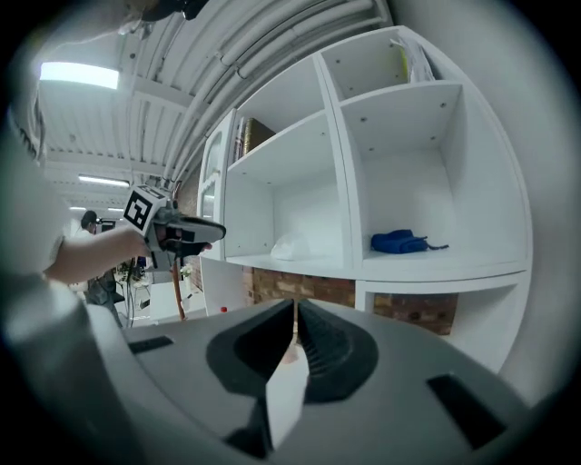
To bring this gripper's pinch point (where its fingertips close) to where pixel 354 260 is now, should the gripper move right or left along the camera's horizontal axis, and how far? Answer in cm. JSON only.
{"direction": "right", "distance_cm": 9.7}

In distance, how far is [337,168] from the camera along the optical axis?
21.3 cm

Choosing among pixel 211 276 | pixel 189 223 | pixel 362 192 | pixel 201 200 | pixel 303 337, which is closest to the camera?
pixel 303 337

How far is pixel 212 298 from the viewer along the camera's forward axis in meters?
0.607

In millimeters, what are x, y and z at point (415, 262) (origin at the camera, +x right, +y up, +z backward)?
(162, -41, -146)

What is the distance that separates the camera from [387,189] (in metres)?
0.355

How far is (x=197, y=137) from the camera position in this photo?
1207mm

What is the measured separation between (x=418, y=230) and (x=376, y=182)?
7.38 inches

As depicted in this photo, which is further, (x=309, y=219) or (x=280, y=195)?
(x=280, y=195)

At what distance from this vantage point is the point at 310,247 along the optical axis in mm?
514

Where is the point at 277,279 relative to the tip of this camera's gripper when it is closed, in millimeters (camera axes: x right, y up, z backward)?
(-82, -200, -595)

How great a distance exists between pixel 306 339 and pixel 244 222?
18.62 inches

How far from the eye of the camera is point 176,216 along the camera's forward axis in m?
0.207

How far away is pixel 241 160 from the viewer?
0.393 meters

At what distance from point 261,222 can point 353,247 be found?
1.447 ft

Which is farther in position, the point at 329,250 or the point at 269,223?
the point at 269,223

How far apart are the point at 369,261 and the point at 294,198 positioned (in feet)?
1.423

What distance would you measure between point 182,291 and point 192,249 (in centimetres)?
170.0

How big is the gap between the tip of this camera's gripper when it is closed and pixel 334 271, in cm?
12.7

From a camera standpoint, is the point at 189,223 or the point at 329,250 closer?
the point at 189,223

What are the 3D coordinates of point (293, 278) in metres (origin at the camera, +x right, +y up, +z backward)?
(-0.002, -0.225, -0.639)

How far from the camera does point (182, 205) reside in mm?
2194

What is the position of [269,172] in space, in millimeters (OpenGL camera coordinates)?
(-92, 219, -477)

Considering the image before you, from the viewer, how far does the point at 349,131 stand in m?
0.241

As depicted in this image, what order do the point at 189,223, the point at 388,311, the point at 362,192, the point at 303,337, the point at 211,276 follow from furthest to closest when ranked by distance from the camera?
the point at 211,276
the point at 388,311
the point at 362,192
the point at 189,223
the point at 303,337

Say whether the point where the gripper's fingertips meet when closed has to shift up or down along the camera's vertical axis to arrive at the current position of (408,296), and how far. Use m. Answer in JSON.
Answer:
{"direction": "down", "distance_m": 0.167}

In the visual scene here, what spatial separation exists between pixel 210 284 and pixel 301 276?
1.530 feet
